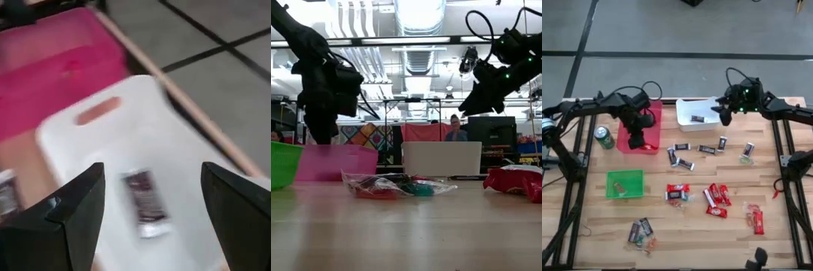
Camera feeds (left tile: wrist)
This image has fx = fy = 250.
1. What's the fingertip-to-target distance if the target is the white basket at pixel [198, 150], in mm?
Approximately 149 mm.
